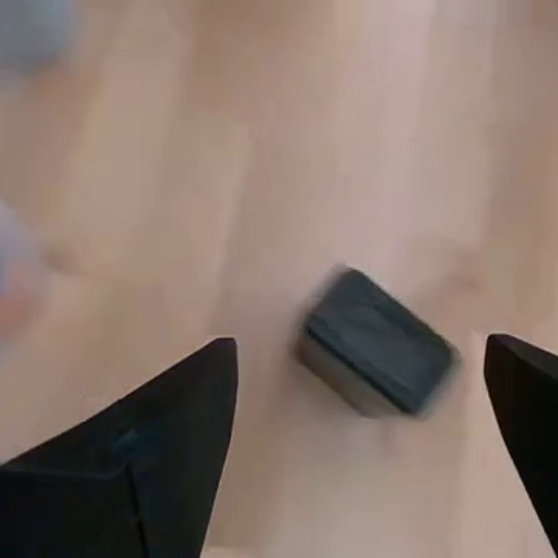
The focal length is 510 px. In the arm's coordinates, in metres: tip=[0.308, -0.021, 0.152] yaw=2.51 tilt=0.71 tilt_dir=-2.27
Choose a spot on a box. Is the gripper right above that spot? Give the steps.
Box: at (378, 341)
Where the gripper would land: (310, 418)
Gap right in the image ≈ 0.020 m
Gap up in the image ≈ 0.022 m
Image right, in the arm's axes = (cos(yaw), sin(yaw)) = (cos(2.51), sin(2.51)) = (-0.807, 0.590)
Image up, in the arm's axes = (-sin(yaw), cos(yaw)) = (-0.590, -0.807)
Move = gap right × image right + gap up × image up = 0.020 × (-0.807, 0.590) + 0.022 × (-0.590, -0.807) = (-0.029, -0.006) m
Target = tip + move = (0.308, -0.021) + (-0.029, -0.006) = (0.279, -0.027) m
Distance to move = √((-0.029)² + (-0.006)²) = 0.030 m
Lined up (within 0.02 m)? 0.030 ≥ 0.02, so no
